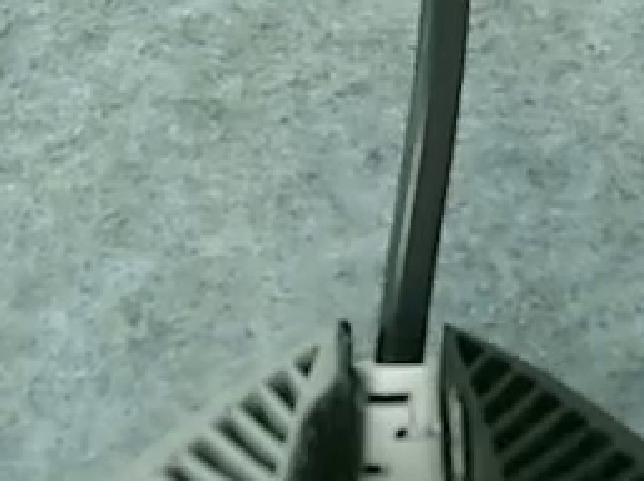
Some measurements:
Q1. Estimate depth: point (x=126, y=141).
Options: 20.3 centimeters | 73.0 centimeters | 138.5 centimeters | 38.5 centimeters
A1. 20.3 centimeters

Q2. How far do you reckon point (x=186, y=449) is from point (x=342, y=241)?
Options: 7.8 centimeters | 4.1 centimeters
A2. 7.8 centimeters

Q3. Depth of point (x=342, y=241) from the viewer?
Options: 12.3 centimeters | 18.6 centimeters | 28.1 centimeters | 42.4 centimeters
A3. 18.6 centimeters

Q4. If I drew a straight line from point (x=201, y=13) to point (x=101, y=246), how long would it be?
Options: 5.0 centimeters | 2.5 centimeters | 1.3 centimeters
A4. 5.0 centimeters

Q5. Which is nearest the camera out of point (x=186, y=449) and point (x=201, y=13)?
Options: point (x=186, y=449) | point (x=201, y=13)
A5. point (x=186, y=449)

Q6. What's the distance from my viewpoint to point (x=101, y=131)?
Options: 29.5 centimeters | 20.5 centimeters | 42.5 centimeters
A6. 20.5 centimeters

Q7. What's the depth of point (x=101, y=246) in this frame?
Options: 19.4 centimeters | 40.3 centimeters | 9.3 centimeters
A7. 19.4 centimeters

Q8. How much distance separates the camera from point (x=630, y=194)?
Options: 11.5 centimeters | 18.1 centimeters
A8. 18.1 centimeters

